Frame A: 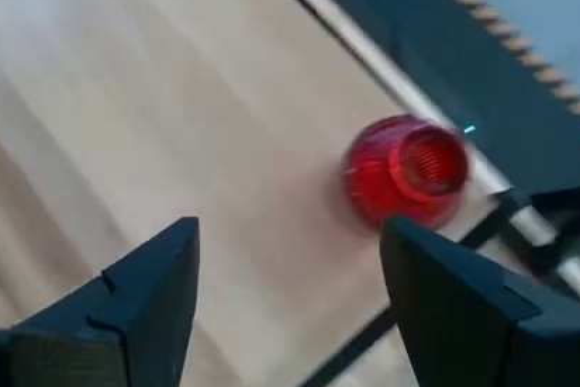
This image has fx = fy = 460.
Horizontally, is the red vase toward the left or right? Right
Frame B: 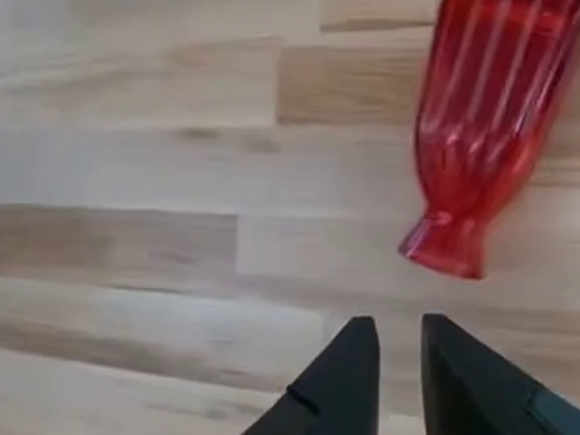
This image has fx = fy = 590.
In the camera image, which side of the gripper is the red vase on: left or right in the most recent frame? Right
